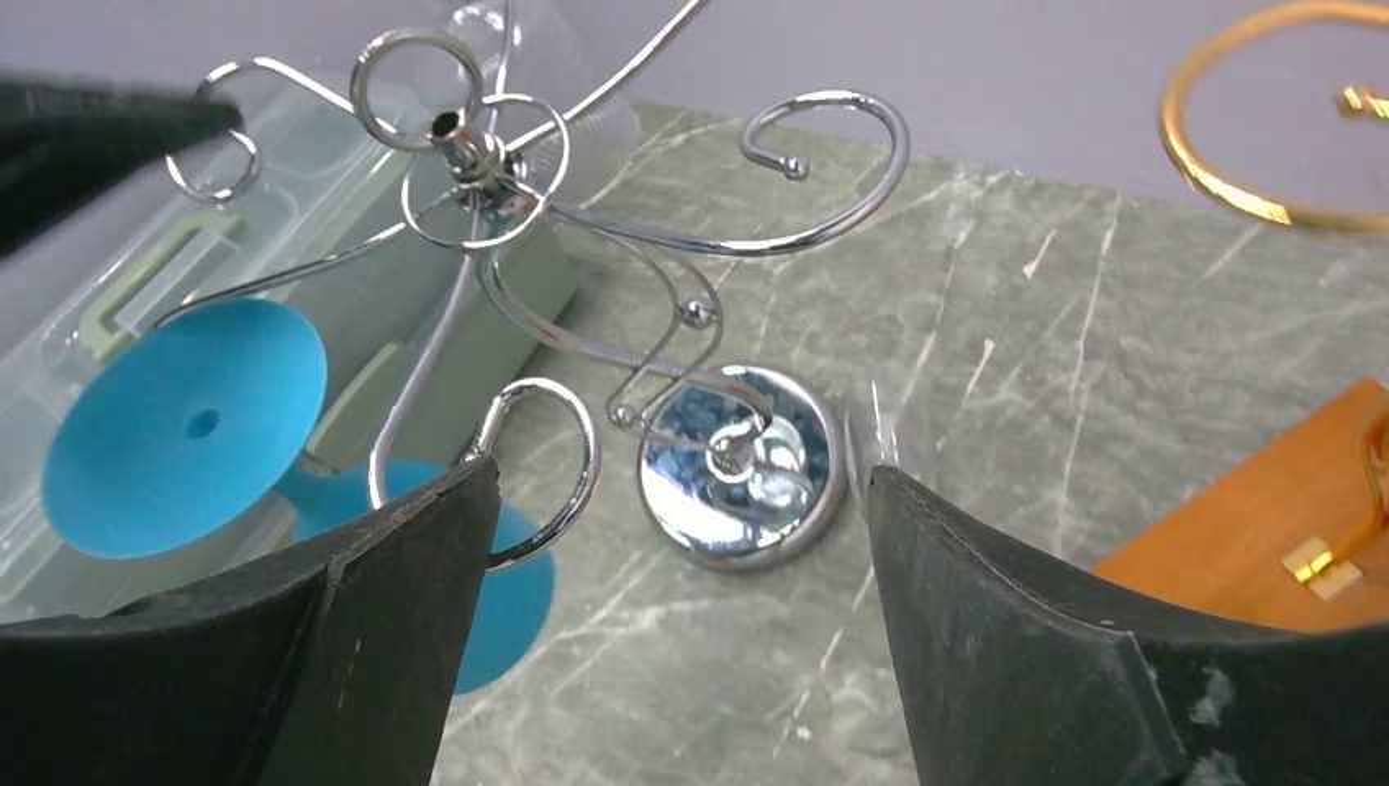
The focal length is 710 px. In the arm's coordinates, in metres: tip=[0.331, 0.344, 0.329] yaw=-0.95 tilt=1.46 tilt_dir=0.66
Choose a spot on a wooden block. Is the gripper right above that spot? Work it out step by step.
Wooden block: at (1289, 498)
Spot straight below the gripper: (873, 719)
Offset right in the image ≈ 0.236 m
Offset up in the image ≈ 0.096 m
Image right, in the arm's axes = (cos(yaw), sin(yaw)) = (cos(-0.95), sin(-0.95)) = (0.582, -0.813)
Image up, in the arm's axes = (-sin(yaw), cos(yaw)) = (0.813, 0.582)
Move = offset right · image right + offset up · image up = 0.236 · (0.582, -0.813) + 0.096 · (0.813, 0.582) = (0.215, -0.136) m
New position = tip + move = (0.331, 0.344) + (0.215, -0.136) = (0.546, 0.208) m
Length of the move = √(0.215² + (-0.136)²) = 0.254 m
Lined up (within 0.02 m)? 0.254 ≥ 0.02, so no
